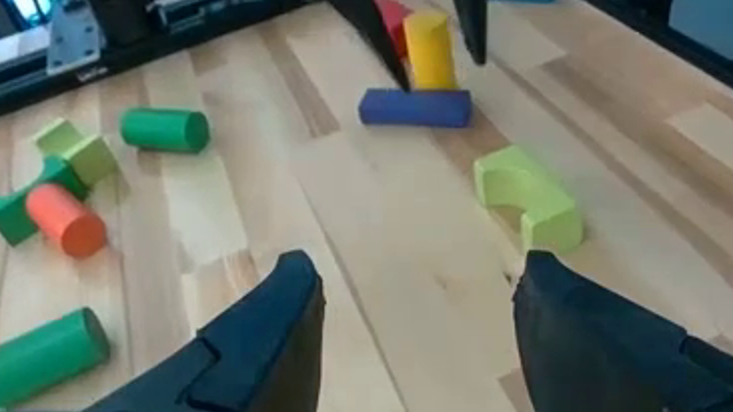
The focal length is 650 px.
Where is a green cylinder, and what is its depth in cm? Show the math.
Pixel: (51, 355)
Endpoints: (26, 332), (50, 387)
Size in the image = sqrt((50 - 26)^2 + (387 - 332)^2) = 60 px
Physical size: about 3.1 cm
Distance = focal length * physical size / size in the image = 650 * 3.1 / 60 = 33.6 cm
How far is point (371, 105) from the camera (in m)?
0.453
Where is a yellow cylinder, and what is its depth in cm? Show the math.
Pixel: (423, 25)
Endpoints: (424, 13), (435, 88)
Size in the image = sqrt((435 - 424)^2 + (88 - 13)^2) = 76 px
Physical size: about 5.3 cm
Distance = focal length * physical size / size in the image = 650 * 5.3 / 76 = 45.3 cm
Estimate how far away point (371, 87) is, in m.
0.497
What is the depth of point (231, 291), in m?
0.367
